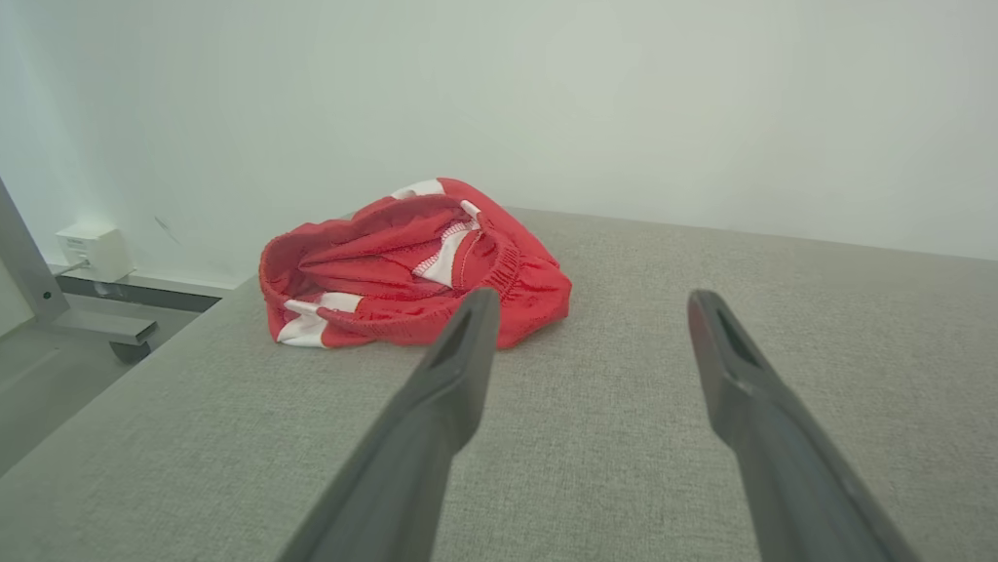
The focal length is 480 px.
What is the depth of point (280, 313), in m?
0.304
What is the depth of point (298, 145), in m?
0.688
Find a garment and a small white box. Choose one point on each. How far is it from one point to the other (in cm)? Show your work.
Garment: pixel (369, 275), depth: about 32.4 cm
Small white box: pixel (93, 243), depth: about 78.2 cm
Offset in the image plane: about 67.1 cm
Depth offset = 78.2 - 32.4 = 45.8 cm
Straight-line distance = sqrt(offset in the image plane^2 + depth offset^2) = sqrt(67.1^2 + 45.8^2) = 81.2 cm
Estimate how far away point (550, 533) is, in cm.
20.4
